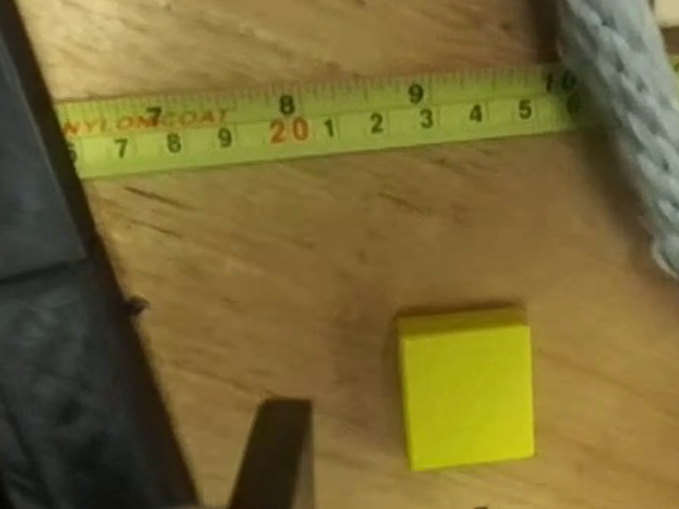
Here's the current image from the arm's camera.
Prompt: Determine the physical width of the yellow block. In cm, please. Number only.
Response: 2.8

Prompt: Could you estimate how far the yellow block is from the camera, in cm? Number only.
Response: 23.1

